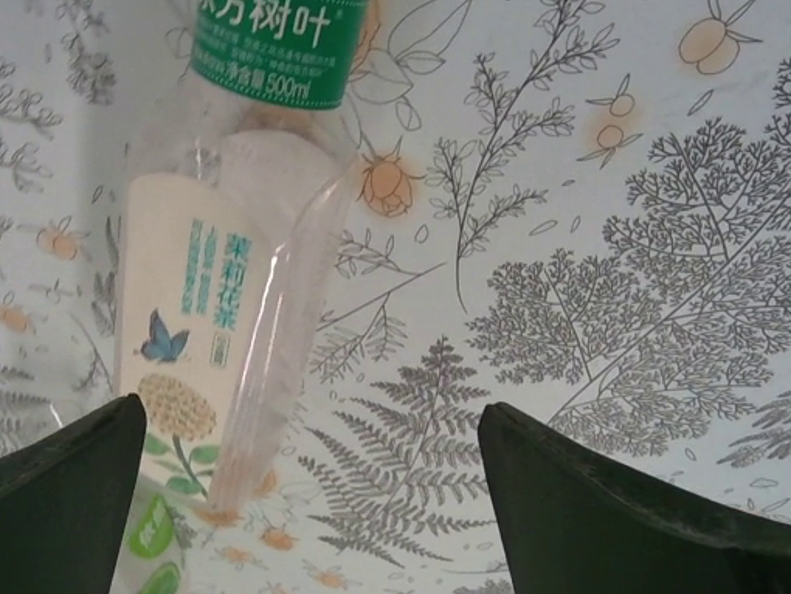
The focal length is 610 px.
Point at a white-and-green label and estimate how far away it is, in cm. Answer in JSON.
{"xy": [276, 39], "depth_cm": 13.7}
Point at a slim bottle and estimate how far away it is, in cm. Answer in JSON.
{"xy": [239, 163], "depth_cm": 14.9}
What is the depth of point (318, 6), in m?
0.135
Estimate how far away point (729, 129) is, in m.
0.167
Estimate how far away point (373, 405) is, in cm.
26.2
